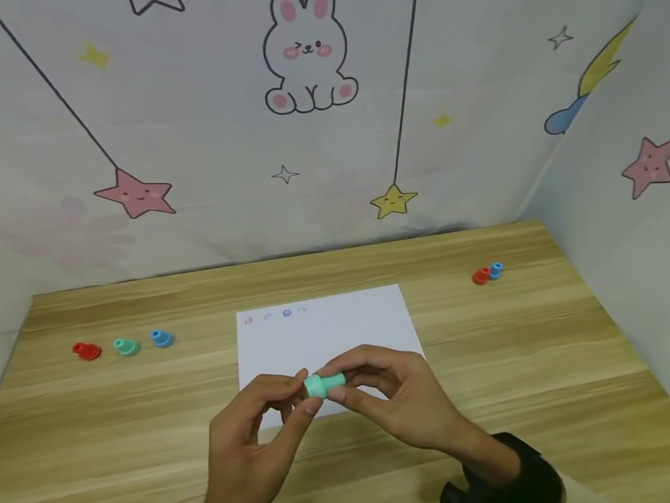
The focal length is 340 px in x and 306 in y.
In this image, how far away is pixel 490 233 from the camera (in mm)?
690

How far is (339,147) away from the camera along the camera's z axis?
0.508m

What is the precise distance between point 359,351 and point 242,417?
0.120 meters

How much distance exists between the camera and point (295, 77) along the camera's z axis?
40.1cm

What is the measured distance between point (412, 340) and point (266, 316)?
256 mm

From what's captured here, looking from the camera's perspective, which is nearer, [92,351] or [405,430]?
[405,430]

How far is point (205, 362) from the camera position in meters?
0.558

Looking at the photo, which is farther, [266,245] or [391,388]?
[266,245]

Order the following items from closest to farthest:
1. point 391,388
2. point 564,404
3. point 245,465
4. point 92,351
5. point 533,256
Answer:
point 245,465 < point 391,388 < point 564,404 < point 92,351 < point 533,256

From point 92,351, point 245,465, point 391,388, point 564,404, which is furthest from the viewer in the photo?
point 92,351

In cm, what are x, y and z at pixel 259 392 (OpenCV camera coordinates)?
(-6.5, 13.5, 29.9)

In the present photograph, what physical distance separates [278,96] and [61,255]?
459 millimetres

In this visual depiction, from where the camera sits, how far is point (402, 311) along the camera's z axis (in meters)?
0.597

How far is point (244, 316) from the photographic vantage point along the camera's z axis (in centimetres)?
60.4

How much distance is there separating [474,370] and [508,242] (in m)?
0.299

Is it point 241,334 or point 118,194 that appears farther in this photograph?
point 241,334

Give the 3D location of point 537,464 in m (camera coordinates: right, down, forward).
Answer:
(0.195, 0.227, 0.321)

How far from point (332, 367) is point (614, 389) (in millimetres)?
472

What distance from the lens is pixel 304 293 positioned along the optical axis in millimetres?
626

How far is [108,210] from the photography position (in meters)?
0.527

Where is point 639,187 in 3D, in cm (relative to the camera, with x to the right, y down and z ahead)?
(47.0, -11.0, 50.8)

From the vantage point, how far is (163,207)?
0.540m

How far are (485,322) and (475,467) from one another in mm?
316
